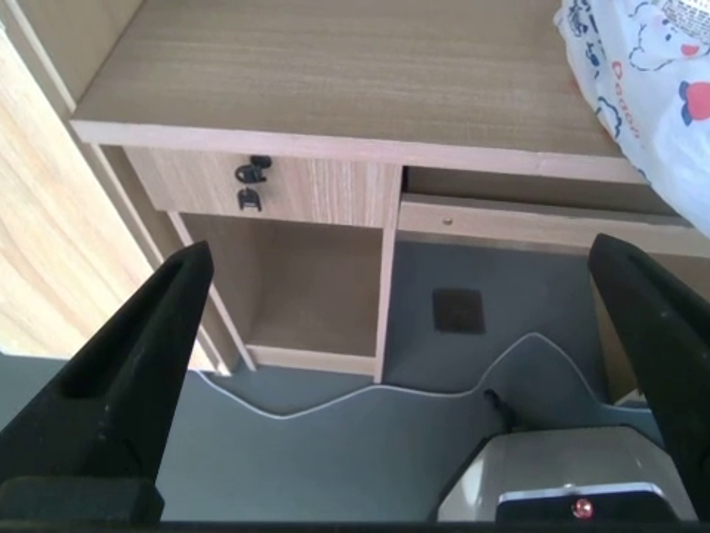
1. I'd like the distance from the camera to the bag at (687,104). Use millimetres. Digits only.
345
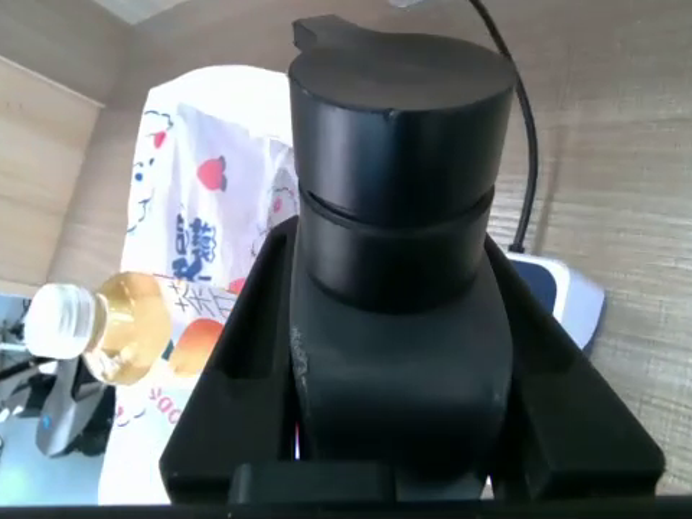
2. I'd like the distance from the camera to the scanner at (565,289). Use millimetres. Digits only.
223
